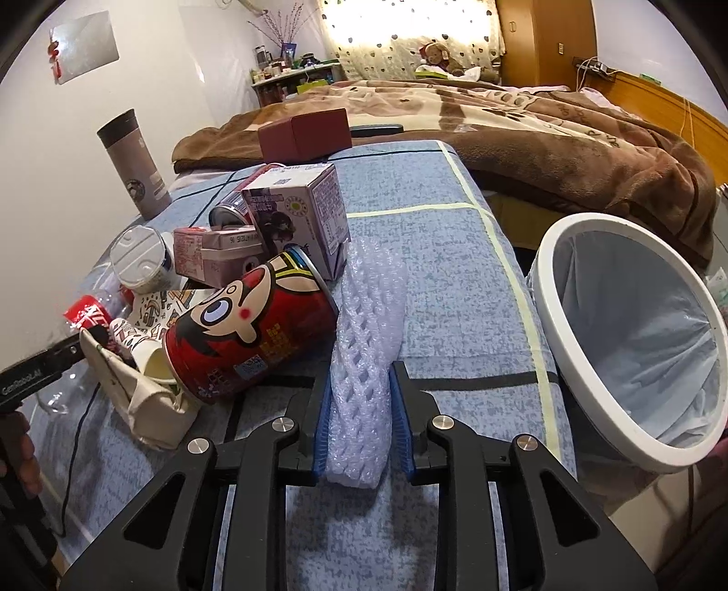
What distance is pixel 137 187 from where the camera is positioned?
32.8 cm

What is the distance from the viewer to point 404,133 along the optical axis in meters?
0.545

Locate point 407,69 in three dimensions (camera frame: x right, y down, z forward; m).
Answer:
(0.445, -2.048, 1.808)

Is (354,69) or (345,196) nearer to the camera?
(345,196)

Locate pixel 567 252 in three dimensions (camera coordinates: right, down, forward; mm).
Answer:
(191, -44, 200)

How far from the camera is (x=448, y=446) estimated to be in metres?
0.067

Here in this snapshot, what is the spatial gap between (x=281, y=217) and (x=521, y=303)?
153 millimetres

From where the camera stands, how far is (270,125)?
0.325 m

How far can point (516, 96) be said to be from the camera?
0.756m

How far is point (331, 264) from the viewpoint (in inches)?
7.06

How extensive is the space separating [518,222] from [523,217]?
0.017m

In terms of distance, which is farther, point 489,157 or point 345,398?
point 489,157

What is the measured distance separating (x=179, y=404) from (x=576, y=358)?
20.7 cm

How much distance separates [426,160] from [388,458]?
0.311 meters

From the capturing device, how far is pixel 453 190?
0.789 feet

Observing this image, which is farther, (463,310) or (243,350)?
(463,310)

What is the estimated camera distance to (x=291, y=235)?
169 millimetres
